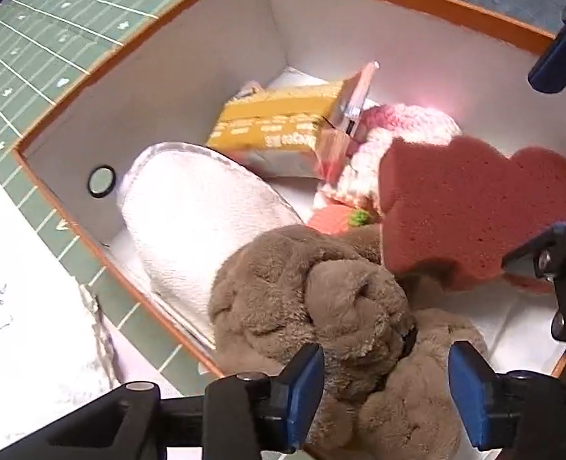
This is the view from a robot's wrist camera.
Nearer to camera: point (205,177), or the dark red sponge? -> the dark red sponge
How distant is point (280,1) from point (449,89)? Round it. Don't use digits. -> six inches
What is the distance between the camera and the brown plush toy located at (311,297)? Round it. Don't use digits. -> eight inches
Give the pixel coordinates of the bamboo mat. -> no bamboo mat visible
What distance is the green gridded mat located at (66,24) from the camera at? Round it. Don't use digits. -> twenty-four inches
